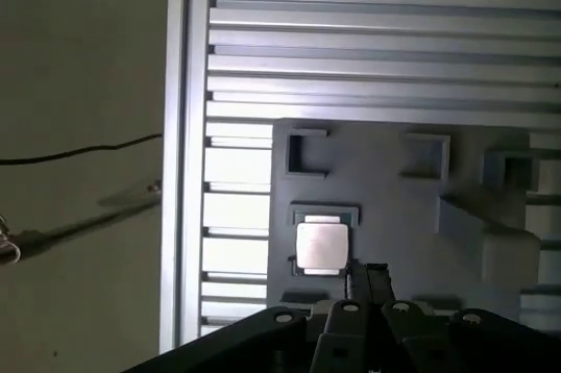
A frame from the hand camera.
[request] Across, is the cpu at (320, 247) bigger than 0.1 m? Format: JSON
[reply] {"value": false}
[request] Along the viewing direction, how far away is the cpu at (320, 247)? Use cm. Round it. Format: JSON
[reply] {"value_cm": 34}
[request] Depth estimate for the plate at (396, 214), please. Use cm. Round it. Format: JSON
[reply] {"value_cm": 35}
